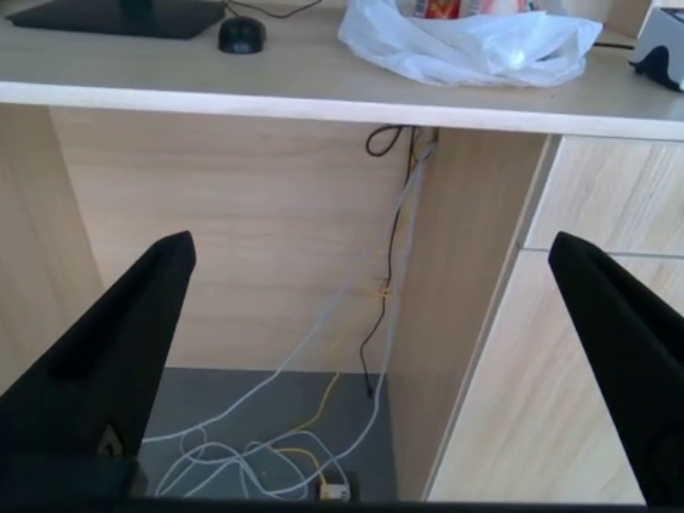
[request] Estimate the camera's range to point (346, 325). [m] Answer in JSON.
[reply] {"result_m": 1.158}
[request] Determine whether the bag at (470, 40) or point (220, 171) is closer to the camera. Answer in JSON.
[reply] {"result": "bag at (470, 40)"}
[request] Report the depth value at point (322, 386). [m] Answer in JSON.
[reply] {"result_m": 1.212}
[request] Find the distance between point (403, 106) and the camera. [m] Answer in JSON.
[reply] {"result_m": 0.386}
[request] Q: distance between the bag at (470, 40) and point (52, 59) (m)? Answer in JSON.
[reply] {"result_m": 0.388}
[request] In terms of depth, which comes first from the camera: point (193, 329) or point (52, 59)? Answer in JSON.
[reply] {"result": "point (52, 59)"}
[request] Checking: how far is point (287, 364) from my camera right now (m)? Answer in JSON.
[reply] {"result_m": 1.246}
